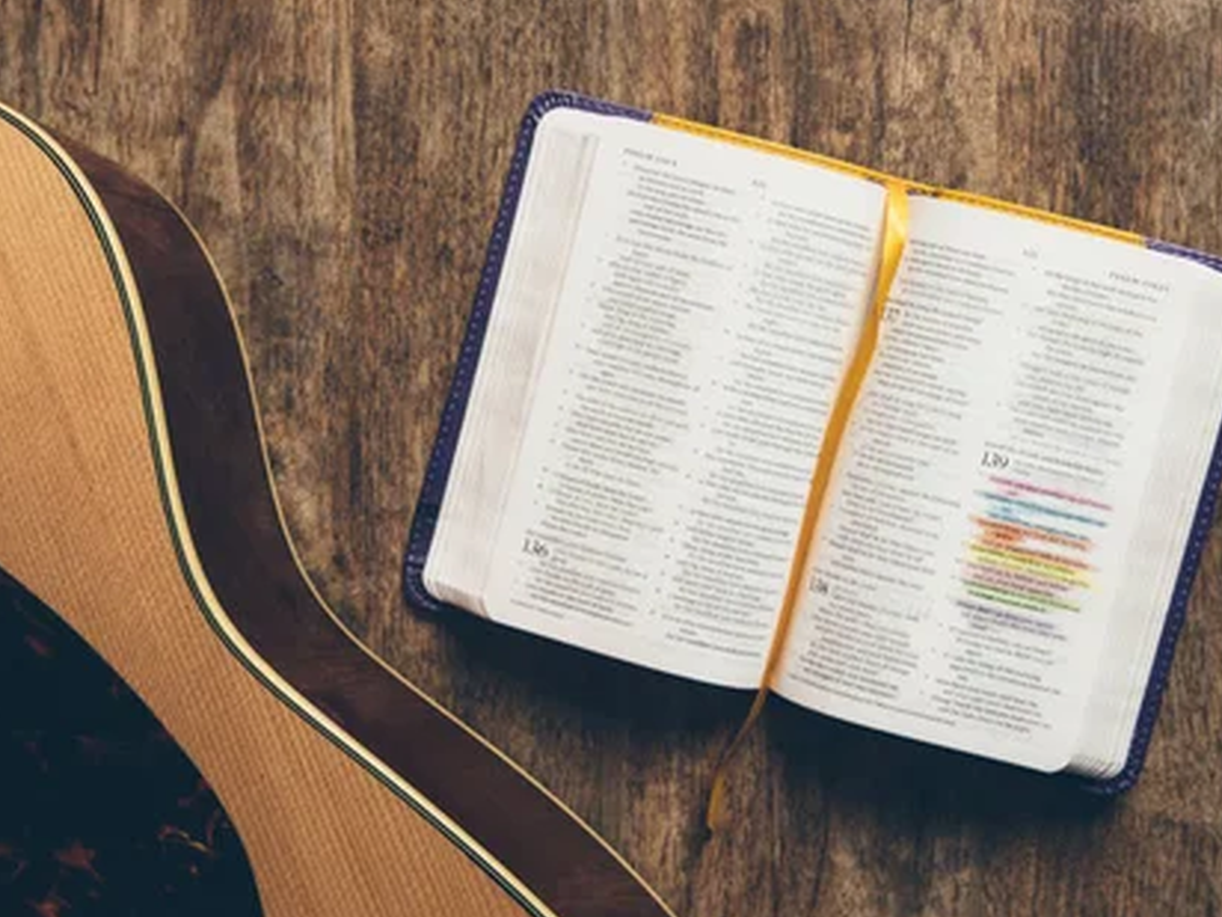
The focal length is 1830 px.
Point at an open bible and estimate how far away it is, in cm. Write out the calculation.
Location: (834, 440)
Opposite edges: (467, 345), (1202, 529)
Size in pixels = sqrt((1202 - 467)^2 + (529 - 345)^2) = 758 px
Real size: about 22.3 cm
Distance from the camera = focal length * real size / size in pixels = 1830 * 22.3 / 758 = 53.8 cm
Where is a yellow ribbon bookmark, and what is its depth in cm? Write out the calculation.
Location: (820, 479)
Opposite edges: (713, 829), (903, 188)
Size in pixels = sqrt((903 - 713)^2 + (829 - 188)^2) = 669 px
Real size: about 19.3 cm
Distance from the camera = focal length * real size / size in pixels = 1830 * 19.3 / 669 = 52.8 cm
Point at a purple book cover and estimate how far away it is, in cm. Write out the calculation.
Location: (476, 342)
Opposite edges: (464, 342), (1211, 514)
Size in pixels = sqrt((1211 - 464)^2 + (514 - 342)^2) = 767 px
Real size: about 23.2 cm
Distance from the camera = focal length * real size / size in pixels = 1830 * 23.2 / 767 = 55.4 cm
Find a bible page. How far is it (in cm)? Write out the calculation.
Location: (680, 399)
Opposite edges: (615, 654), (745, 149)
Size in pixels = sqrt((745 - 615)^2 + (654 - 149)^2) = 521 px
Real size: about 15.3 cm
Distance from the camera = focal length * real size / size in pixels = 1830 * 15.3 / 521 = 53.7 cm
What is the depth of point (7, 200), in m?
0.485
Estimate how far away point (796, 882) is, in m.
0.555
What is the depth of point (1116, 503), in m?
0.535
